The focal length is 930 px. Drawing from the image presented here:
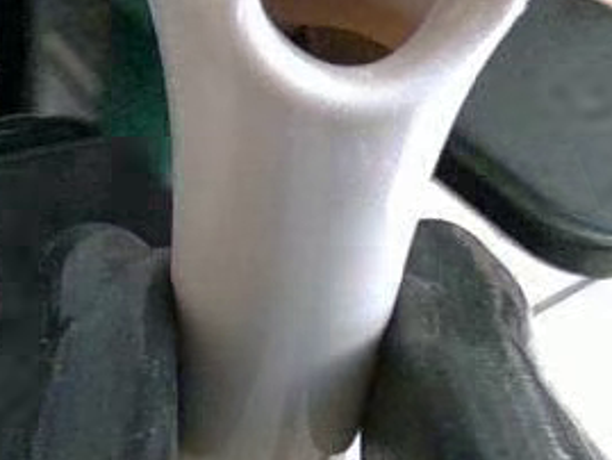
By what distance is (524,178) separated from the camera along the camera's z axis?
0.74 metres

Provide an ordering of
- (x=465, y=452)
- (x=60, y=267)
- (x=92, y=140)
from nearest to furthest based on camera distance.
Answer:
(x=465, y=452) < (x=60, y=267) < (x=92, y=140)

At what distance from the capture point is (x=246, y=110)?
6.6 cm

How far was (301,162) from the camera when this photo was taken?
6.8 centimetres

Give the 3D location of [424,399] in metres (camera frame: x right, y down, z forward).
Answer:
(0.009, 0.013, 0.073)

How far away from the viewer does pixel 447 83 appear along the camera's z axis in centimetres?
6.7

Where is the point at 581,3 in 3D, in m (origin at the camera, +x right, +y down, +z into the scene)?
(0.274, -0.229, 0.975)

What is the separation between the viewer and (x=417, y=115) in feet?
0.22

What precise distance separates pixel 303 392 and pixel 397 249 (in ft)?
0.06

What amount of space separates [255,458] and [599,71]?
2.807 feet

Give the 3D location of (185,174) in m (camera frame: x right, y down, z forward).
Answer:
(-0.010, -0.005, 0.074)

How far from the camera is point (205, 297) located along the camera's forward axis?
80 millimetres

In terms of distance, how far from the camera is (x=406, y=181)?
73 millimetres

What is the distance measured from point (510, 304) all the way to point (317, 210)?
24 mm

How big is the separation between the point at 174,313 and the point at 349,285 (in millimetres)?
18

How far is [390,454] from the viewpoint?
0.08 meters

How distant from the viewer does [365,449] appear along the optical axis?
0.09 m

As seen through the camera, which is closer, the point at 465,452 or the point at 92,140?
the point at 465,452

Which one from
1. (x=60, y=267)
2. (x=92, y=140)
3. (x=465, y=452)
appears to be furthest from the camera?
(x=92, y=140)

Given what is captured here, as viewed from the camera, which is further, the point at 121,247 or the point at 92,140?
the point at 92,140

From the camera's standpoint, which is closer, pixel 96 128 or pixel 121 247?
pixel 121 247
